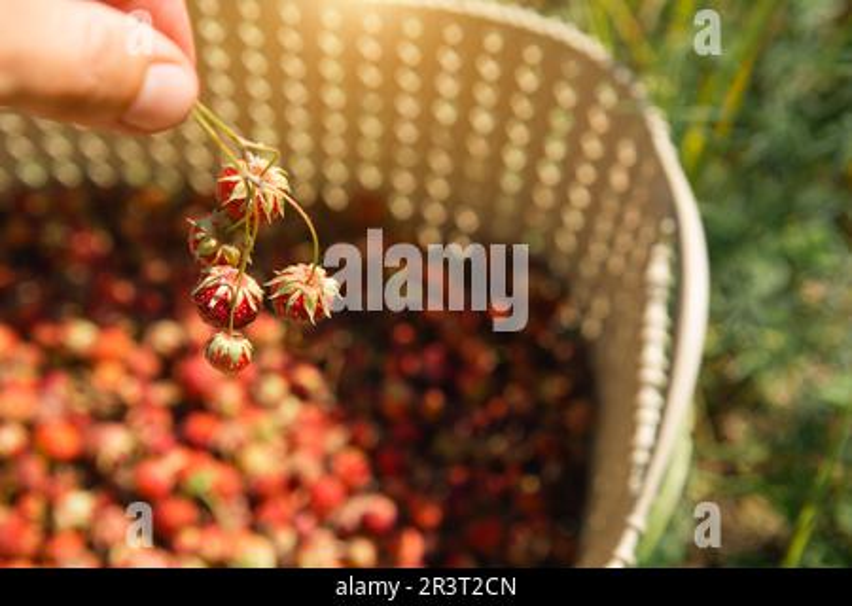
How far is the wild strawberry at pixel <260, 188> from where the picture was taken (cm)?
26.8 cm
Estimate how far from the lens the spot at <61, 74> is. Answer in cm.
28.3 cm
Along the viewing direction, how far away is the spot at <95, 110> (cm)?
29.6 cm
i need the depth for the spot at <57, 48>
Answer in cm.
28.1 cm
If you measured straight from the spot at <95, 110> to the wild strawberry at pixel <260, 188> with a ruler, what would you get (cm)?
5.0 cm
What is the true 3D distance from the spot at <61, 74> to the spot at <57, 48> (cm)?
0.5 cm
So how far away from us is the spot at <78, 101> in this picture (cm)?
29.1 cm
